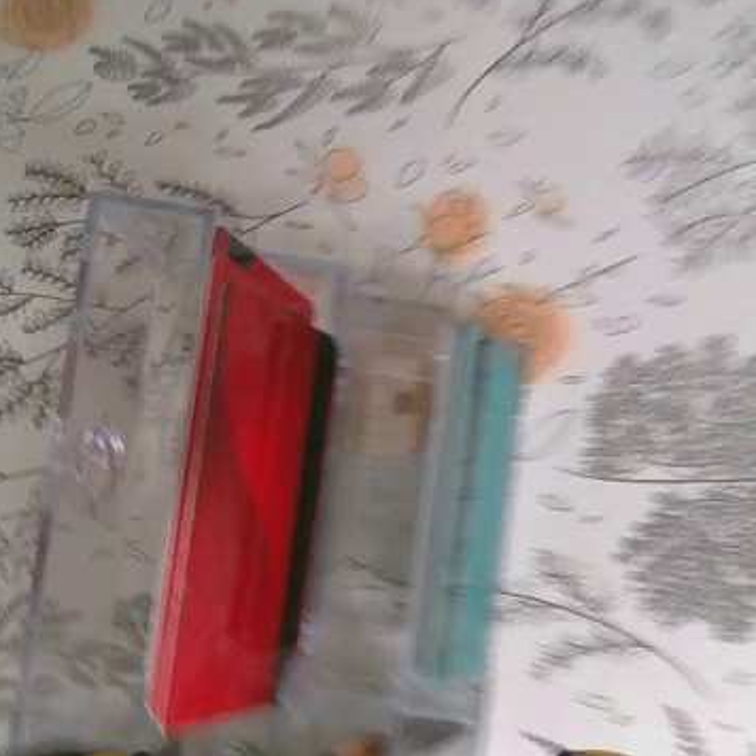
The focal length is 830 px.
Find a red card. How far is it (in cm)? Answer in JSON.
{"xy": [230, 510], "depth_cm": 15.9}
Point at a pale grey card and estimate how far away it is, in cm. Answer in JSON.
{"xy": [385, 432], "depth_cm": 22.7}
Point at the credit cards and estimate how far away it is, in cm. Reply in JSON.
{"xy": [291, 529], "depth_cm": 18.4}
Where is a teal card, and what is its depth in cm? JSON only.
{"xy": [470, 497], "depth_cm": 19.7}
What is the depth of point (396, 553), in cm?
24.4
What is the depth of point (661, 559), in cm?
24.5
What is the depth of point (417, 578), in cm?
19.6
